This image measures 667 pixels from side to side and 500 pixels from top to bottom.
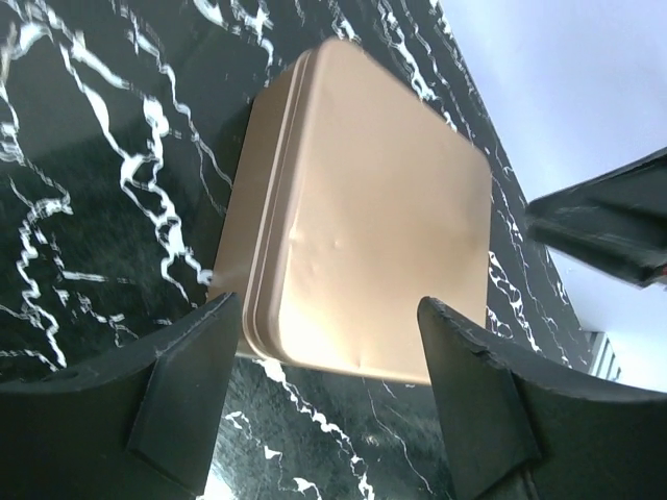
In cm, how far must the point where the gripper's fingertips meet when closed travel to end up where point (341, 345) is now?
6.0

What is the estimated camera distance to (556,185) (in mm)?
532

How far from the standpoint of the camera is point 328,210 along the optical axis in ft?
0.684

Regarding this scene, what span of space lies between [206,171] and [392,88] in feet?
0.416

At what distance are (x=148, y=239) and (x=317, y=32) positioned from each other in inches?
8.31

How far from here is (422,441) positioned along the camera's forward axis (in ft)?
1.095

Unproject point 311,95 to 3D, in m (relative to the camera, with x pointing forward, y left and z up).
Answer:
(0.215, 0.013, 0.084)

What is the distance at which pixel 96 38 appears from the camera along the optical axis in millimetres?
215

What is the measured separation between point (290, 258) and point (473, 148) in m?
0.199

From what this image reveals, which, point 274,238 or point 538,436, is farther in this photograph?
point 274,238

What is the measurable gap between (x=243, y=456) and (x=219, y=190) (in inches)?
6.29

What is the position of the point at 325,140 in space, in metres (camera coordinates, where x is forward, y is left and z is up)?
(0.214, 0.005, 0.060)

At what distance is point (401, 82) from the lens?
14.82 inches

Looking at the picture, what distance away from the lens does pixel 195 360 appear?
0.102 meters

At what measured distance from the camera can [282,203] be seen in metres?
0.199

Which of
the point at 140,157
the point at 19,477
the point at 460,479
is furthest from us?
the point at 140,157

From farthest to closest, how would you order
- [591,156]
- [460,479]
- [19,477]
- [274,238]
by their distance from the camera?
[591,156], [274,238], [460,479], [19,477]

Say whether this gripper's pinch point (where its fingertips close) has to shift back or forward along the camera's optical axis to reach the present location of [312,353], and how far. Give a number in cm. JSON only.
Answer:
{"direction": "forward", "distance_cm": 4.1}

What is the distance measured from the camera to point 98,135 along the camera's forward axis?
21.0 centimetres

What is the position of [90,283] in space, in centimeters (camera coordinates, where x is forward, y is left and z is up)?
(19.9, 12.1, -1.5)

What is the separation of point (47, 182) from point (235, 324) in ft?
0.423

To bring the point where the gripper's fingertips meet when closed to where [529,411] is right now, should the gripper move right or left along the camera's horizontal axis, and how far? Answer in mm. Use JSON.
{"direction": "right", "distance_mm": 35}

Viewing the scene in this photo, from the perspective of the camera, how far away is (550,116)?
1.599 feet

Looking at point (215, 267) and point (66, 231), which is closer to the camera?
point (66, 231)

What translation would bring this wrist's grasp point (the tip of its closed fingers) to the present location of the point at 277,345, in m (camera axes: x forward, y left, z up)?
(0.031, 0.023, -0.021)

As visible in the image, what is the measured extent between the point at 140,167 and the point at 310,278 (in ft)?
0.376

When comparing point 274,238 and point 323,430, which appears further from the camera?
point 323,430
